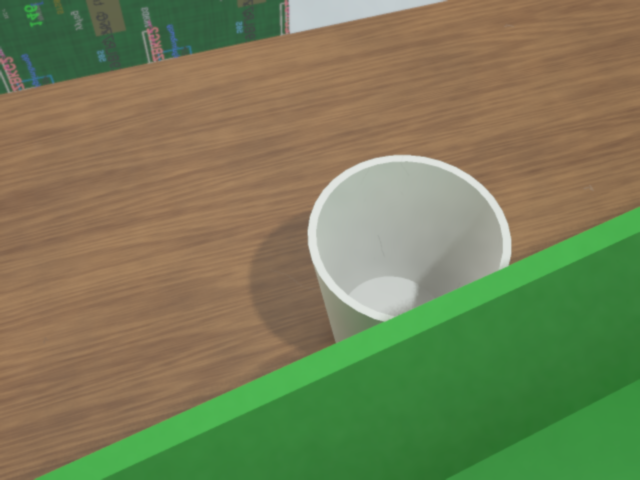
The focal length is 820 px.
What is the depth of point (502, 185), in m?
0.422
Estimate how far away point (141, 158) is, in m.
0.428
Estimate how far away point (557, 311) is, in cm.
22.4
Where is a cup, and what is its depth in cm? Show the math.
Location: (401, 239)
Opposite edges: (315, 268), (486, 191)
Size in pixels = √((486 - 315)² + (268 - 191)²) = 188 px
True size ≈ 7.6 cm
Distance = focal length × true size / size in pixels = 820 × 7.6 / 188 = 33.1 cm
